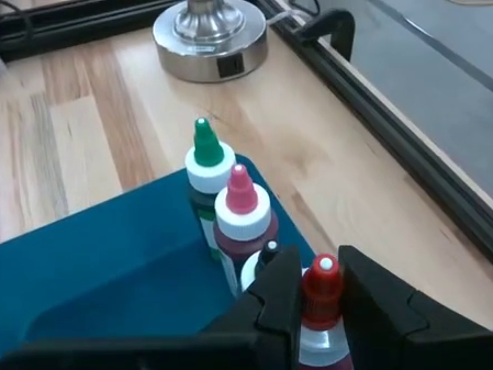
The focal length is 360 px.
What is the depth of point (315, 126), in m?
0.346
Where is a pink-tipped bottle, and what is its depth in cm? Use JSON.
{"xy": [242, 205], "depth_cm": 16.5}
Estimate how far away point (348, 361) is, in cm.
10.8
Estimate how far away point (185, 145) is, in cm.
33.1
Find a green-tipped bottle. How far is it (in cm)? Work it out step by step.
Position in the image: (206, 150)
Edges: (208, 122), (208, 166)
Size in the image = 166 - 122 = 44 px
Real size ≈ 2.3 cm
Depth = focal length * real size / size in the image = 360 * 2.3 / 44 = 18.8 cm
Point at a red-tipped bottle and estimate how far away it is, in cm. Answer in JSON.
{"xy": [318, 286], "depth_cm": 9.1}
